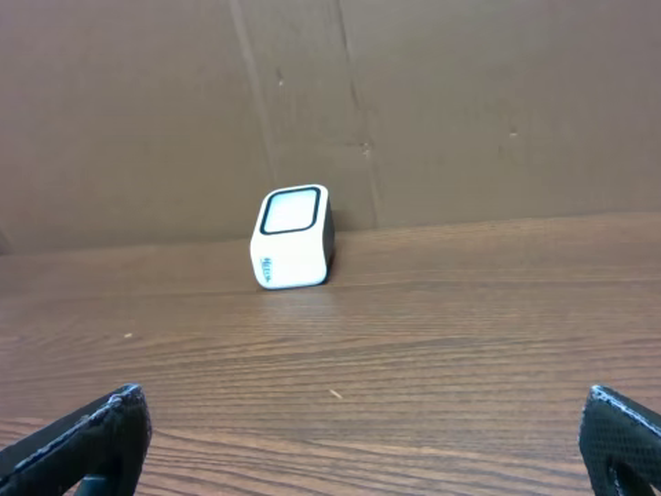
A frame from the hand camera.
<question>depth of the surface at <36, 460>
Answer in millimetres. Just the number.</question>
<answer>67</answer>
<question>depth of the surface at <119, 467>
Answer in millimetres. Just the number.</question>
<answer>88</answer>
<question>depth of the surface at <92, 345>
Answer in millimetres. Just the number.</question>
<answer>528</answer>
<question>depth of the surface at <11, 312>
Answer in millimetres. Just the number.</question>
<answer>665</answer>
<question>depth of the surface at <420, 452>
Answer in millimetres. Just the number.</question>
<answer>301</answer>
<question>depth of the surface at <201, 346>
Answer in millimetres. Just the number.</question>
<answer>476</answer>
